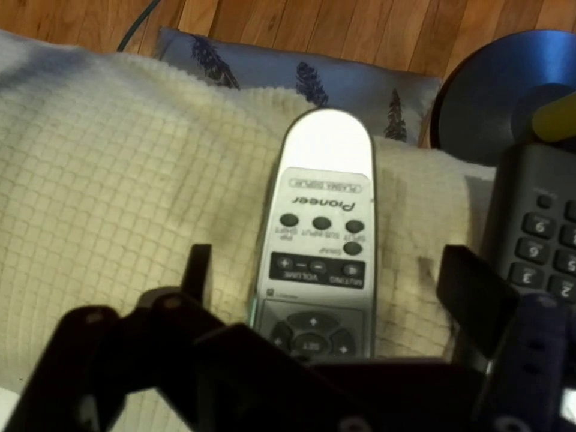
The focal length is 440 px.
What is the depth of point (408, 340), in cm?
18.7
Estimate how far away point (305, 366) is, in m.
0.09
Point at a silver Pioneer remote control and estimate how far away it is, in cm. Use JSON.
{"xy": [314, 302], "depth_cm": 16.8}
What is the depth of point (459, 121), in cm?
82.2
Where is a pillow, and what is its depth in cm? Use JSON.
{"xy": [383, 95], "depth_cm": 84.3}
